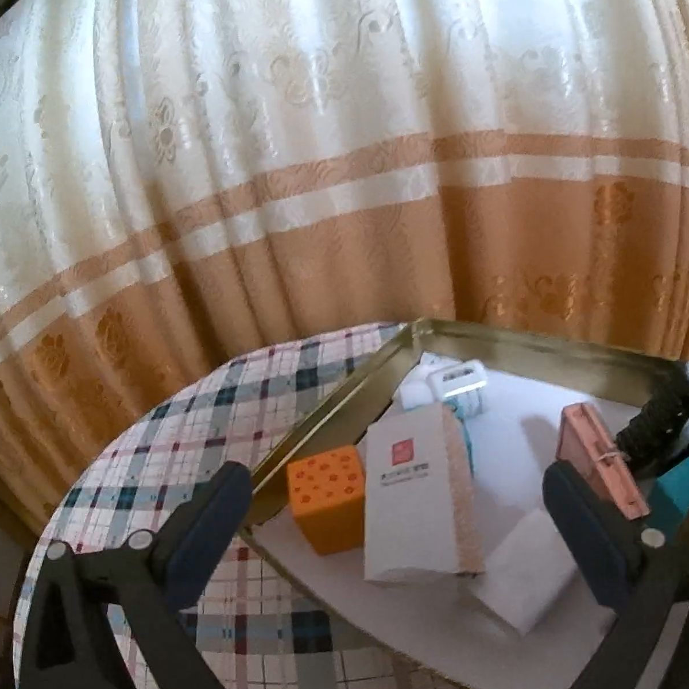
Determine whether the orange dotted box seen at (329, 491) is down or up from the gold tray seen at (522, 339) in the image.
Down

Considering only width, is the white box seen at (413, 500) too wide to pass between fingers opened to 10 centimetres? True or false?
False

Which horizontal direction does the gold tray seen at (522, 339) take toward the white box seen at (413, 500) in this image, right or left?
Left

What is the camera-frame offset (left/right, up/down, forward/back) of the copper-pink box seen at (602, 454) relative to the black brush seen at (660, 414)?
4.1 centimetres to the left, 1.5 centimetres down, 0.5 centimetres back

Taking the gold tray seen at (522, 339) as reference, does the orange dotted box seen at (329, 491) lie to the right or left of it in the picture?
Left

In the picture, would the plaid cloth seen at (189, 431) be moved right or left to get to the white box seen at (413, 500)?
Right

